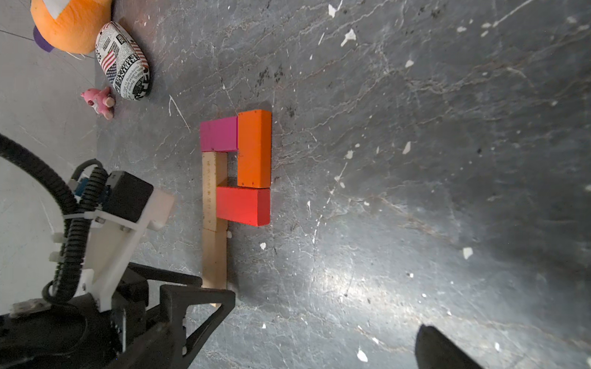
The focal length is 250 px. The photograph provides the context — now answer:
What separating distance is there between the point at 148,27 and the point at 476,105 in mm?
416

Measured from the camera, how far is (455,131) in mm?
133

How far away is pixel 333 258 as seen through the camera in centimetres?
18.2

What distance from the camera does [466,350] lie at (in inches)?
5.14

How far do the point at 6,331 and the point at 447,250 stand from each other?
0.854ft

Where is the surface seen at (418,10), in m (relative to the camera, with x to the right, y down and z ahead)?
(0.069, -0.091, 0.143)

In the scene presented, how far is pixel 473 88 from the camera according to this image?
12.8cm

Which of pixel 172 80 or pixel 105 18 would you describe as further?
pixel 105 18

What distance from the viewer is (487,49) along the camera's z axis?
0.405ft

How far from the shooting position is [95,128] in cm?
60.6

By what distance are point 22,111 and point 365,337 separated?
73.2 cm

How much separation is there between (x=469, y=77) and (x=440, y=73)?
1.4cm

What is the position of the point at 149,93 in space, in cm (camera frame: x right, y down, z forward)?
(-21.1, -12.2, 36.9)

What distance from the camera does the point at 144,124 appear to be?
0.386 meters

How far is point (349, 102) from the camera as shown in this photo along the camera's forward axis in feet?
0.561

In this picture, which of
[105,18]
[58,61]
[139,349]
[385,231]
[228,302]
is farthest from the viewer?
[58,61]

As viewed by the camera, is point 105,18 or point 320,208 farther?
point 105,18

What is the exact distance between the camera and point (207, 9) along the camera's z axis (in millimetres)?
270

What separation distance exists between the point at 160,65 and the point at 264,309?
12.61 inches

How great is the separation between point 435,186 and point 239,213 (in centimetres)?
15.7

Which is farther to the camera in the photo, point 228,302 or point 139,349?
point 228,302

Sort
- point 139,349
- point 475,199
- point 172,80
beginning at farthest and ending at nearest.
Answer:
1. point 172,80
2. point 475,199
3. point 139,349

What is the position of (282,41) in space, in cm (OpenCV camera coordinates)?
(-1.1, -10.7, 20.7)
